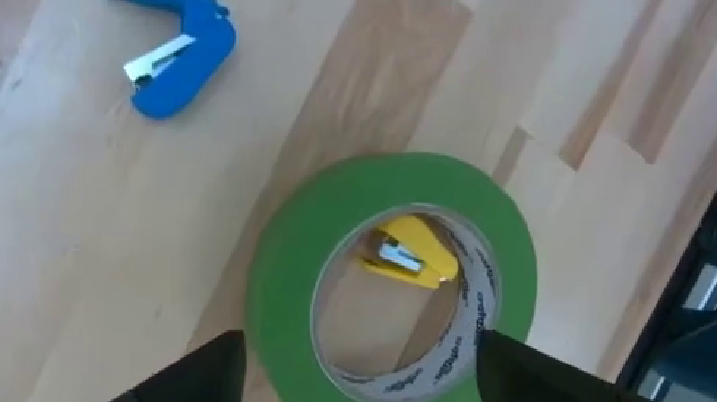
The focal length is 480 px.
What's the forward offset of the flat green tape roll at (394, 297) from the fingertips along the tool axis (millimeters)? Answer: 93 mm
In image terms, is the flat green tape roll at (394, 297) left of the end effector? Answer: No
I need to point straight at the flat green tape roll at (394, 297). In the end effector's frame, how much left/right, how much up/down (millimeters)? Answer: Right 22 mm, down 27 mm
